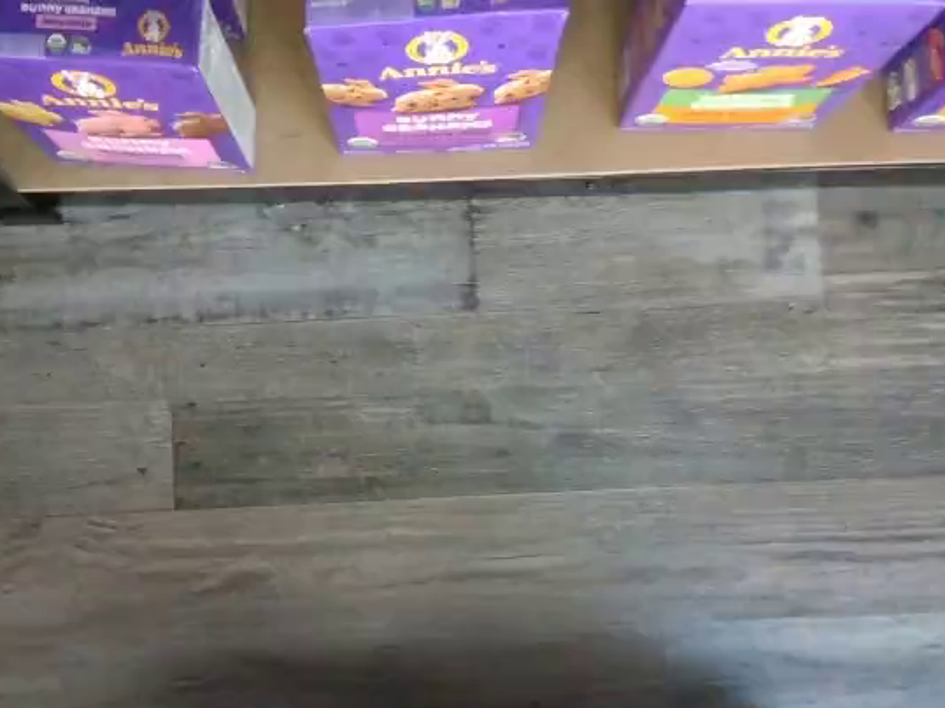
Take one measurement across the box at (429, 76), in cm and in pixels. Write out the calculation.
Real size ≈ 13.7 cm
Opposite edges: (319, 76), (551, 76)
Size in pixels = 551 − 319 = 232 px
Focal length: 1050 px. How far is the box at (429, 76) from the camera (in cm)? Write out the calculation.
Distance = focal length × real size ÷ size in pixels = 1050 × 13.7 ÷ 232 = 62.0 cm
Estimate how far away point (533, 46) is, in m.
0.59
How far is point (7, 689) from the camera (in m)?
0.80
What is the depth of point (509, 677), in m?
0.79
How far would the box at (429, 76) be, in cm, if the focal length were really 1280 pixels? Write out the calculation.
Distance = focal length × real size ÷ size in pixels = 1280 × 13.7 ÷ 232 = 75.6 cm
